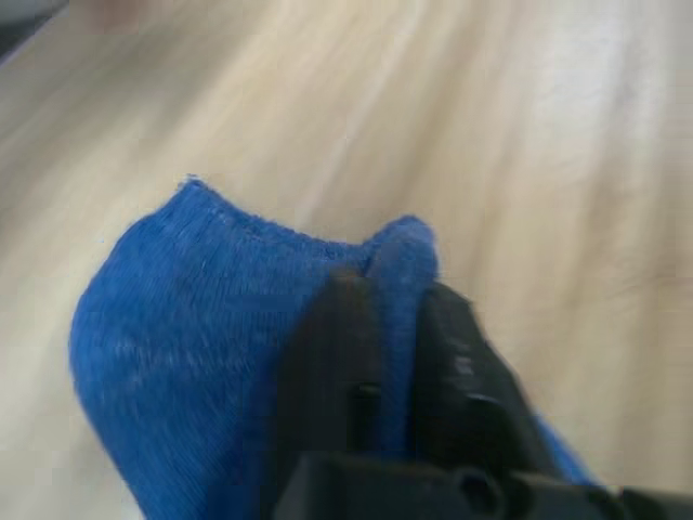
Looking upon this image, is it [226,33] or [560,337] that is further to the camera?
[226,33]

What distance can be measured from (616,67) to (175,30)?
0.175m

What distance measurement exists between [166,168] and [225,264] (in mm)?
54

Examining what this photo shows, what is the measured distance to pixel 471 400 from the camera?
6.3cm

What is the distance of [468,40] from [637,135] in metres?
0.072

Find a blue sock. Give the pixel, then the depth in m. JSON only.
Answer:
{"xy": [218, 326], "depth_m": 0.100}

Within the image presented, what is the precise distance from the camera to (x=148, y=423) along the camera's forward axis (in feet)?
0.285

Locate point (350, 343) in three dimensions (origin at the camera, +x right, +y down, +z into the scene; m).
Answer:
(0.000, 0.014, 0.068)

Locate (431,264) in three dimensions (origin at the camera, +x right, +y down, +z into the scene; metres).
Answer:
(0.019, 0.001, 0.097)

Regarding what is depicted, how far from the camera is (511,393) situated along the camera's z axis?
64 millimetres

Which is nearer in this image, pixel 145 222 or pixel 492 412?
pixel 492 412

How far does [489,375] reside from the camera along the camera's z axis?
66 millimetres

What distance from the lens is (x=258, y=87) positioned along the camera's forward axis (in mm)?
158

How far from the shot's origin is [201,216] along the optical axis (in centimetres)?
11.6

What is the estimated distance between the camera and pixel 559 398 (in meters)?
0.110

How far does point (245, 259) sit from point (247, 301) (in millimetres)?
12

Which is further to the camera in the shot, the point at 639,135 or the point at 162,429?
the point at 639,135

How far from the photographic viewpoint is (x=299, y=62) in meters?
0.163
